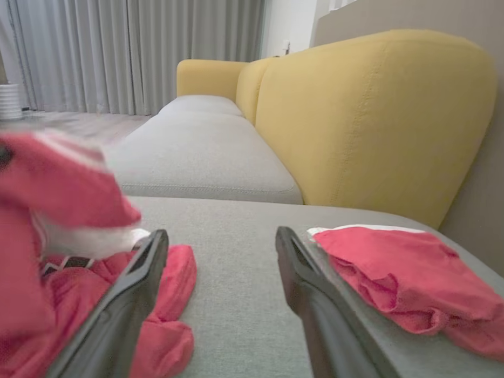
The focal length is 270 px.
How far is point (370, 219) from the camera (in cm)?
45.0
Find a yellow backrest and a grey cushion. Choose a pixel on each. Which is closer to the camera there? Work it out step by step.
Yellow backrest: at (376, 100), depth ≈ 49.8 cm
Grey cushion: at (197, 155), depth ≈ 72.7 cm
Compare the depths: 49.8 < 72.7
Closer to the camera: yellow backrest
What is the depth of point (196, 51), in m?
3.27
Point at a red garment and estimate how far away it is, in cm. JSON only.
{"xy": [405, 271], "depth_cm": 22.4}
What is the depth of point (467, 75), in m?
0.47
